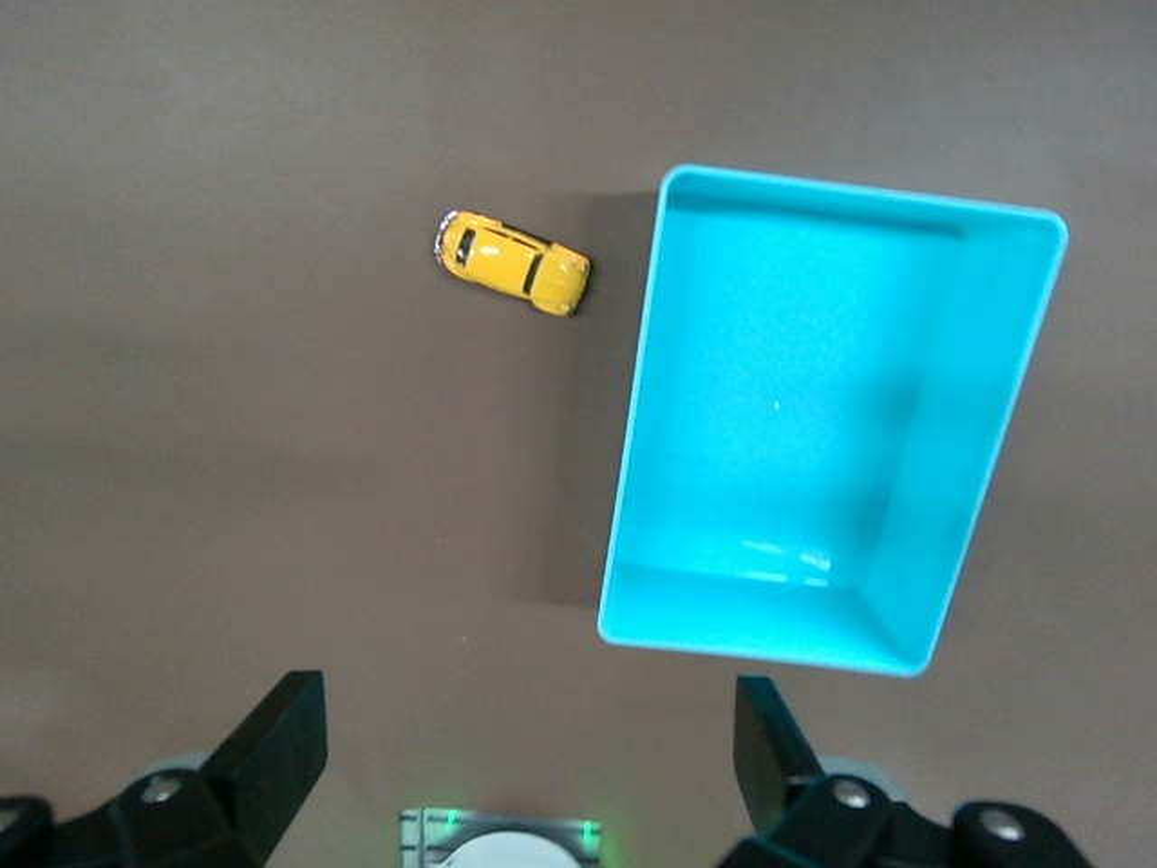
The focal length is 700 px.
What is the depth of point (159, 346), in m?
0.54
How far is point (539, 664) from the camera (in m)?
0.62
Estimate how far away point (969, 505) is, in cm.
45.6
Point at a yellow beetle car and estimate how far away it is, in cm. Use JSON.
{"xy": [483, 252], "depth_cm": 47.9}
